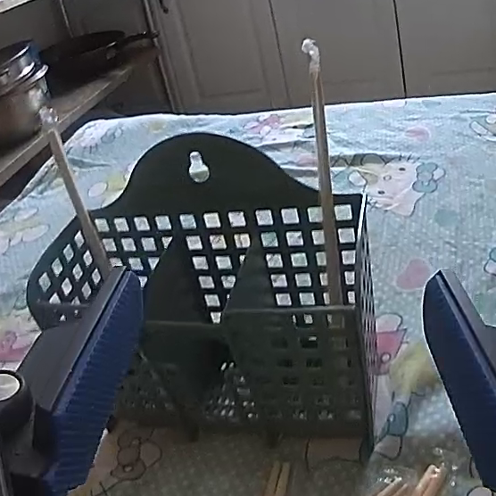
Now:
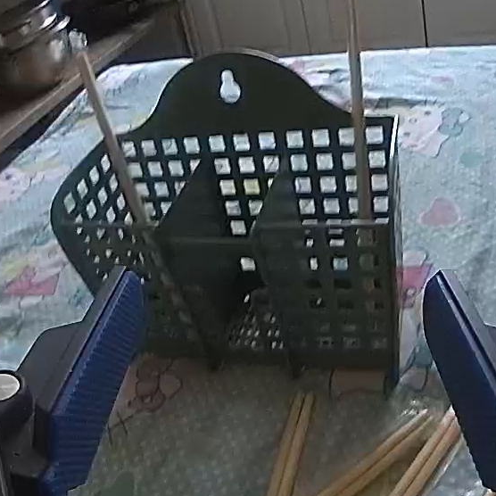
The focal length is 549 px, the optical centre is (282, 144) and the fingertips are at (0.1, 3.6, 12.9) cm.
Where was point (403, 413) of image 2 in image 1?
[378, 482]
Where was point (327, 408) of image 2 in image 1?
[304, 477]
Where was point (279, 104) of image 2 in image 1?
[248, 184]
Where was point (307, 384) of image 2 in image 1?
[284, 453]
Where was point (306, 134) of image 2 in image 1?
[275, 212]
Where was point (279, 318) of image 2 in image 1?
[254, 391]
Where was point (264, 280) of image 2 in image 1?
[237, 359]
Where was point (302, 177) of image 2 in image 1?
[273, 252]
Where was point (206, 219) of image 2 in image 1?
[181, 294]
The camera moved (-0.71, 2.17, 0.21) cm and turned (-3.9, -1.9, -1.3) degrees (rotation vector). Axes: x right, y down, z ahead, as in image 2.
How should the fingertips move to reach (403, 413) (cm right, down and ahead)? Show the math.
In image 1: (378, 482)
Lens distortion: too large to triangulate
Depth by eye ≈ 24.8 cm
Right of the camera ≈ 6.1 cm
Down from the camera ≈ 13.6 cm
From the fingertips = (right, down, depth) − fingertips = (6.1, 13.6, 24.8) − (0.1, 3.6, 12.9) = (6.0, 10.0, 11.9) cm
If I closed now, would that point be between the fingertips? no
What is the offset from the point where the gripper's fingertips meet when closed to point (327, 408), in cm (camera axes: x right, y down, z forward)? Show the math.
In image 1: (304, 477)
Lens distortion: too large to triangulate
Depth by eye ≈ 26.3 cm
Right of the camera ≈ 2.4 cm
Down from the camera ≈ 13.8 cm
From the fingertips = (right, down, depth) − fingertips = (2.4, 13.8, 26.3) − (0.1, 3.6, 12.9) = (2.3, 10.2, 13.4) cm
If I closed now, would that point be between the fingertips? no
